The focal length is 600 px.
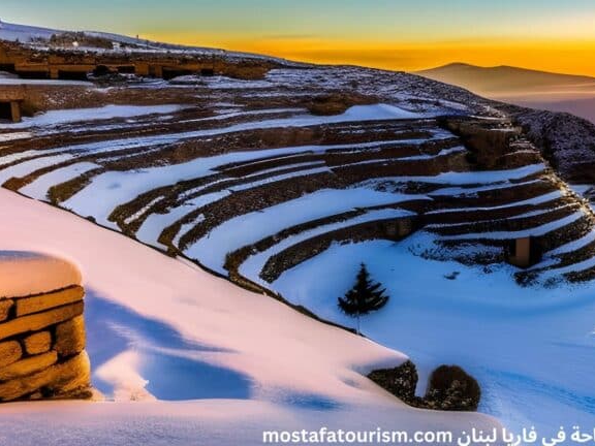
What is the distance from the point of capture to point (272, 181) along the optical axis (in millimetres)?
20247

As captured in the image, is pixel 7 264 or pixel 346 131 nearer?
pixel 7 264

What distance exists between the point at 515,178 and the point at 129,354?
21494 millimetres

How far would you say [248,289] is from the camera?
30.3ft

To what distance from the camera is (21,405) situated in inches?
135

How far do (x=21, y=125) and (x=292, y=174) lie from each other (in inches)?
353

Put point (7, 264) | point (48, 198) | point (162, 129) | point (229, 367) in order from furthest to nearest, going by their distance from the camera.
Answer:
point (162, 129) → point (48, 198) → point (229, 367) → point (7, 264)

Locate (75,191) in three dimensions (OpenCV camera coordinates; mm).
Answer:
(-5576, -793, 15168)

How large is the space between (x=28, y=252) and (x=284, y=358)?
255cm

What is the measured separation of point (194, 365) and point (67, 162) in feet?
44.9

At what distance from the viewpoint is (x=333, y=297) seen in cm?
1685

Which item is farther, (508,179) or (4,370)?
(508,179)

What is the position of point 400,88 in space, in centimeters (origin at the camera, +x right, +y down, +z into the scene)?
(640, -839, 3758)

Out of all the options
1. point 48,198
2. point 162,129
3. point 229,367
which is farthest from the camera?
point 162,129

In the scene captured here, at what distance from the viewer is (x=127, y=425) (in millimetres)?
3136

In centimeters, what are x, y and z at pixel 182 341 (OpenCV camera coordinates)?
(-102, 105, 534)

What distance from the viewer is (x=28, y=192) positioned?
1396 cm

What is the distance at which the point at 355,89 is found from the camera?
115 feet

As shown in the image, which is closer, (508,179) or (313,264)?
(313,264)

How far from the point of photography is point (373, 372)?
18.7 feet

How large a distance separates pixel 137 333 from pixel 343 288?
12.3m

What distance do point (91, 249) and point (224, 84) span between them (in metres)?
24.2

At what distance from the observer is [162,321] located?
18.7 ft
